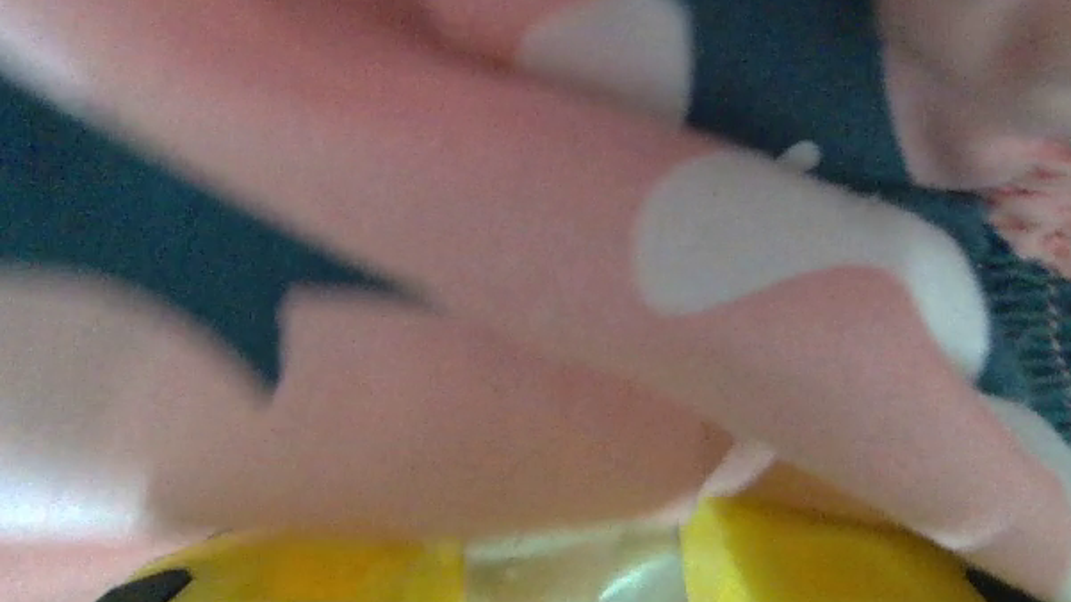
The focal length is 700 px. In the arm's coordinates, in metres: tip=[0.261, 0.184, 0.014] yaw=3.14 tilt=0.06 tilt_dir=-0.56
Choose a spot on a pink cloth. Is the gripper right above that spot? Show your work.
Pink cloth: at (446, 401)
Going straight down, the gripper lands at: (580, 496)
Offset right in the picture ≈ -0.012 m
Offset up in the picture ≈ 0.027 m
Picture right, in the arm's axes = (cos(yaw), sin(yaw)) = (cos(3.14), sin(3.14)) = (-1.000, 0.002)
Picture up, in the arm's axes = (-sin(yaw), cos(yaw)) = (-0.002, -1.000)
Move = offset right * picture right + offset up * picture up = -0.012 * (-1.000, 0.002) + 0.027 * (-0.002, -1.000) = (0.012, -0.027) m
Target = tip + move = (0.261, 0.184) + (0.012, -0.027) = (0.273, 0.157) m
Length of the move = sqrt(0.012^2 + (-0.027)^2) = 0.030 m
Lined up (within 0.02 m)? 0.030 >= 0.02, so no
